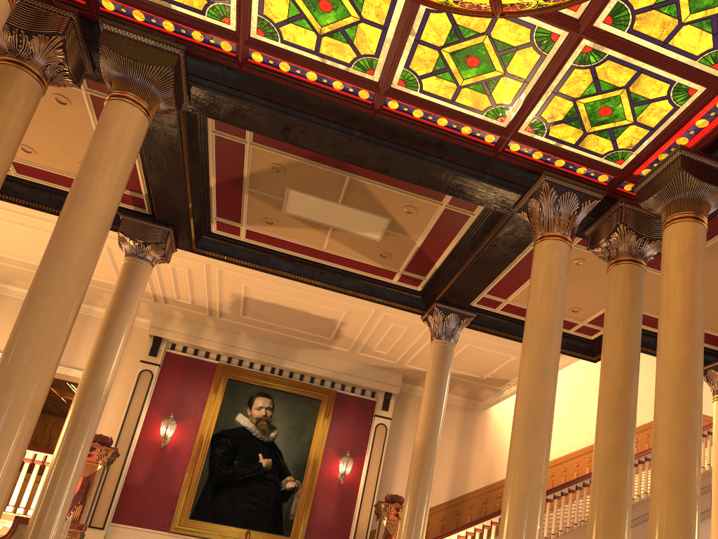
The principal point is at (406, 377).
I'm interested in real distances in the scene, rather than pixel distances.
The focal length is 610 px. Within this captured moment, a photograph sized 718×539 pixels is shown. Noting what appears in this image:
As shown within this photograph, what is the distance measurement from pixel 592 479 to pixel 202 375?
9.23 m

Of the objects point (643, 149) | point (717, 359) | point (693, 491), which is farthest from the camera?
point (717, 359)

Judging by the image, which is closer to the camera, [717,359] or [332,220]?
[332,220]

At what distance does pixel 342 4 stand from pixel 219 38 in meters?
1.22

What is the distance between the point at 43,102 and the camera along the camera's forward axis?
21.2 ft

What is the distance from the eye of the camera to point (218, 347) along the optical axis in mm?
12365

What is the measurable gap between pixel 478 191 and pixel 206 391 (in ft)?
26.8

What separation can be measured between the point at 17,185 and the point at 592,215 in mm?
7306

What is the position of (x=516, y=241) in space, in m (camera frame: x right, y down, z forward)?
(1.22, -1.56, 6.92)

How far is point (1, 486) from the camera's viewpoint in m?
4.04

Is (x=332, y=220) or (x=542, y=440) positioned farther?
(x=332, y=220)

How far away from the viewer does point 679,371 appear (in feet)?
15.6

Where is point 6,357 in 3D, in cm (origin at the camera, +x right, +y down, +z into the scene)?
(-276, -14, 421)

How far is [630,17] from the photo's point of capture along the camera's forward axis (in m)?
4.45

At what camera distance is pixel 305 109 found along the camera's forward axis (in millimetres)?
5628

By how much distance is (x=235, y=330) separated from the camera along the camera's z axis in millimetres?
12421

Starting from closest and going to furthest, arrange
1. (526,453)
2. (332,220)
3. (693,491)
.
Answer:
(693,491)
(526,453)
(332,220)

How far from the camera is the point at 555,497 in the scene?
10.0 metres

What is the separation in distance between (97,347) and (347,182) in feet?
11.8

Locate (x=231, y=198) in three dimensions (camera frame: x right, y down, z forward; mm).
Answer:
(-2231, -2239, 7621)

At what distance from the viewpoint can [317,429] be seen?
12829mm

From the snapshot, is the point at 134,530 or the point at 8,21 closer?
the point at 8,21

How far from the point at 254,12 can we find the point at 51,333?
9.78 ft
